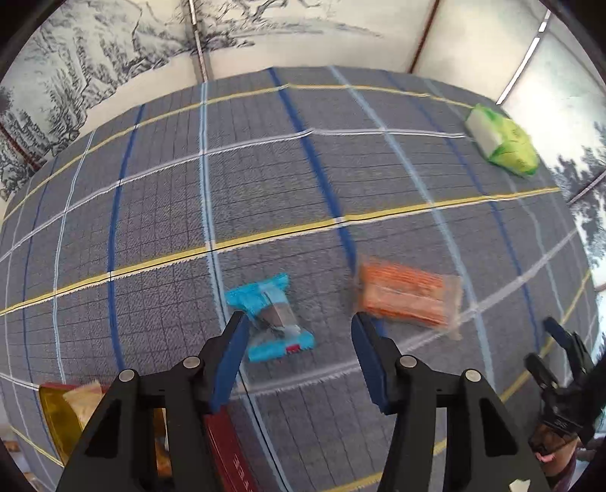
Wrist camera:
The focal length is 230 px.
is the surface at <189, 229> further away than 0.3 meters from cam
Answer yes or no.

No.

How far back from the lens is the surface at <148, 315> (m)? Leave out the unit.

0.150

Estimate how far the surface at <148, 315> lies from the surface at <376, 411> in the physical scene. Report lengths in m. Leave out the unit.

0.187

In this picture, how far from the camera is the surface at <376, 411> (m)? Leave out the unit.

0.138

